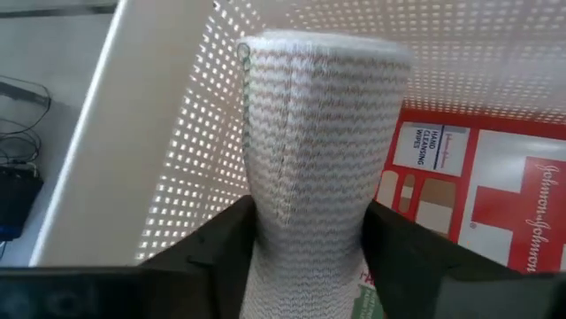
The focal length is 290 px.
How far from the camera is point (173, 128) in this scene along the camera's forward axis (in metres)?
0.103

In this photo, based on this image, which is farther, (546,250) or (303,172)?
(546,250)

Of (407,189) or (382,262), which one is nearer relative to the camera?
(382,262)

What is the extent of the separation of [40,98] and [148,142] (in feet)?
9.355

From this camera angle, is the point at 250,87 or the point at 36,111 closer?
the point at 250,87

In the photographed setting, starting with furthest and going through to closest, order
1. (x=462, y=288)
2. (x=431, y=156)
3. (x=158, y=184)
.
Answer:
(x=431, y=156) → (x=158, y=184) → (x=462, y=288)

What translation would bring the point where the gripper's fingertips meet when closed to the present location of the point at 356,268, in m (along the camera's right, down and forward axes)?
(0.016, 0.020, -0.006)

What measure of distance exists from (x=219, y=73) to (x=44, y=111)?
9.212 ft

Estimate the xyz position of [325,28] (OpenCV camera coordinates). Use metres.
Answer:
(0.019, -0.061, 0.130)

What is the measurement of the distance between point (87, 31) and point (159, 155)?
2.758 m

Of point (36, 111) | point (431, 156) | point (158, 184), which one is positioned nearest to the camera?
point (158, 184)

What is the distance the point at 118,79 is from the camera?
86mm

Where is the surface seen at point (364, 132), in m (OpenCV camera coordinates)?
(0.022, -0.008, 0.079)

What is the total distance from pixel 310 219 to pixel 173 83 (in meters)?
0.067

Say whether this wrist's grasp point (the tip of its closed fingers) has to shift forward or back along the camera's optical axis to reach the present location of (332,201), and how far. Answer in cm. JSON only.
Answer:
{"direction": "back", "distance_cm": 2.5}

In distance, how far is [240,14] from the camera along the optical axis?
0.118 meters

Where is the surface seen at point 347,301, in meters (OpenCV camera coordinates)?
(0.024, 0.053, 0.108)

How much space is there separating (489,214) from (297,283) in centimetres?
10.5

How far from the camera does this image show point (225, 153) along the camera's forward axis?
0.126 meters

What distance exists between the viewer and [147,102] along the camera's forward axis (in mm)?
94

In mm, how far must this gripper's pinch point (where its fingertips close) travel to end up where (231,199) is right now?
43

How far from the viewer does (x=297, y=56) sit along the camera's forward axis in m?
0.069

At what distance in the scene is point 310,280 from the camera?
0.095 meters

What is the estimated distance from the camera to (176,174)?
0.107 metres

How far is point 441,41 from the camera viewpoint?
11.4cm

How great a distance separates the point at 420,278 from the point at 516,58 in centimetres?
9.9

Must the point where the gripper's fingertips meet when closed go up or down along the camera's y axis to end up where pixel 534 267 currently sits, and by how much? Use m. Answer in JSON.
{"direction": "down", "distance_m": 0.028}
